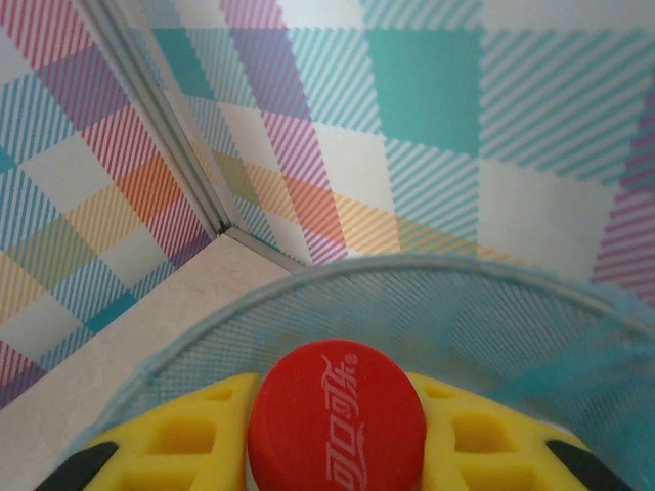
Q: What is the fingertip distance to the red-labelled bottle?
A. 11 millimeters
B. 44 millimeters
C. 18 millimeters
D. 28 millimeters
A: D
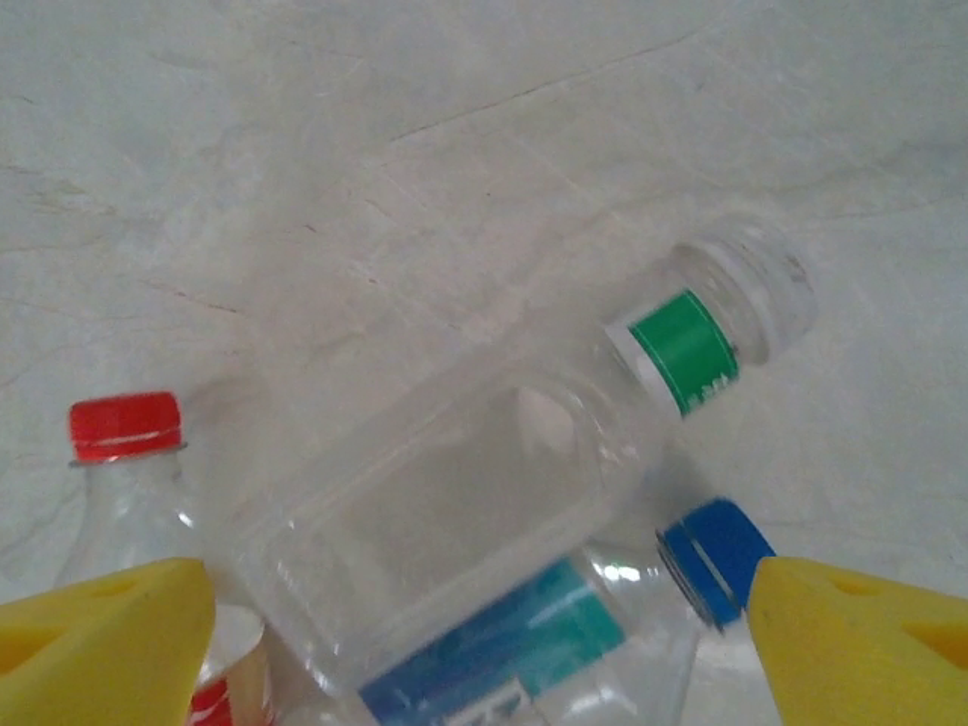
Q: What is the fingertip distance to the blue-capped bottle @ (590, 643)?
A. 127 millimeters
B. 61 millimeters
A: A
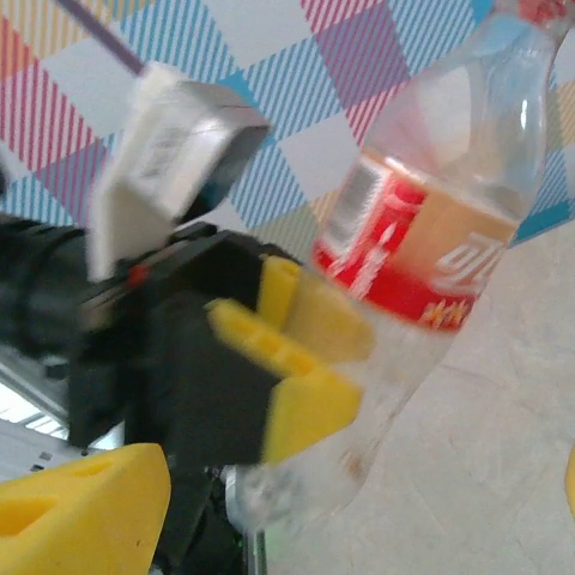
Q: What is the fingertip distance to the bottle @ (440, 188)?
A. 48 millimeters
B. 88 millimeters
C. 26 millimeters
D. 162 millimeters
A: B
